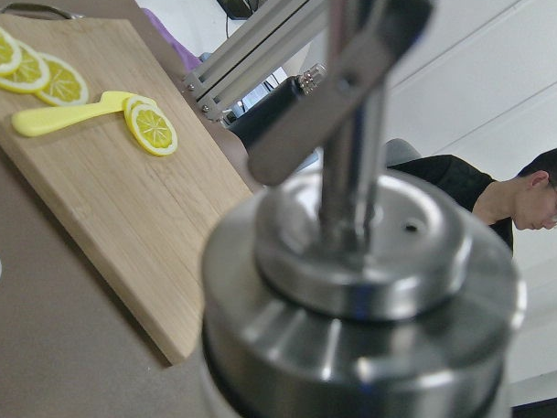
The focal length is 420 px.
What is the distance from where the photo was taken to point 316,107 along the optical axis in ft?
0.352

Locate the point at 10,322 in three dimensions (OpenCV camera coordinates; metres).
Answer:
(-0.170, 0.072, 0.269)

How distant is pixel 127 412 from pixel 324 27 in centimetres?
42.7

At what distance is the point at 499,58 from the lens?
6.716 feet

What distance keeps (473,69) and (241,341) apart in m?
2.343

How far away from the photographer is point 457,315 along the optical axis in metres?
0.125

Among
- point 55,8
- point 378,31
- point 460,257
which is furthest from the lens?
point 55,8

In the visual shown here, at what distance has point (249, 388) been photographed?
0.408ft

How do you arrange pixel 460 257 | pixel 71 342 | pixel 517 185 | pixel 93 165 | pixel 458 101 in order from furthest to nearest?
pixel 458 101 > pixel 517 185 > pixel 93 165 > pixel 71 342 > pixel 460 257

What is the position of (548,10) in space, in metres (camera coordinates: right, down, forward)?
(1.228, -0.904, 1.902)

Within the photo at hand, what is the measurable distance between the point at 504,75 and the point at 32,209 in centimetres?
227.2

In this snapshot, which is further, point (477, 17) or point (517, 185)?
point (477, 17)

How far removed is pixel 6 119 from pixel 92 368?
0.193 meters

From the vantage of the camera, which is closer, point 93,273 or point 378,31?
point 378,31

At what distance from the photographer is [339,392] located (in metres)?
0.113

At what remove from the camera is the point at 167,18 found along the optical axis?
83.2cm

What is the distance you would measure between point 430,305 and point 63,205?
11.39 inches

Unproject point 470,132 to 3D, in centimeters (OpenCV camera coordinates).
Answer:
(100.9, -40.4, 220.9)

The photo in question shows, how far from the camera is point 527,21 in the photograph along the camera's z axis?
195.1 cm

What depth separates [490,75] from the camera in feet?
6.853

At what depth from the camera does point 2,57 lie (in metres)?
0.329

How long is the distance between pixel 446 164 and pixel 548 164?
282mm

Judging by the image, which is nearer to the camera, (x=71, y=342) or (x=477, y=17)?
(x=71, y=342)
